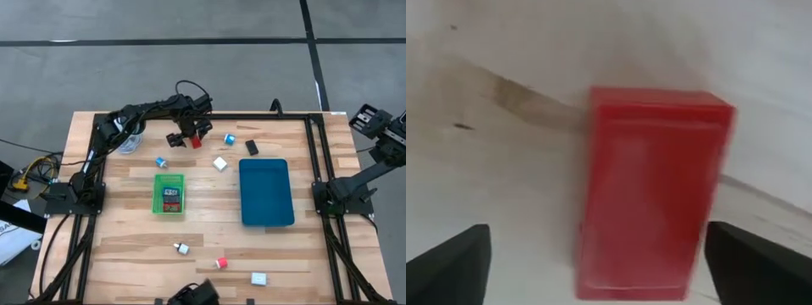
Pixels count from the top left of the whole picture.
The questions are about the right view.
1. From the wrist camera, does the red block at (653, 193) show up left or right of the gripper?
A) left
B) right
B) right
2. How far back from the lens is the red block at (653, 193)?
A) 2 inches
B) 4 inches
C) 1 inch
B) 4 inches
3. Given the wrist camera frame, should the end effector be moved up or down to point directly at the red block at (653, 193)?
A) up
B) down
A) up
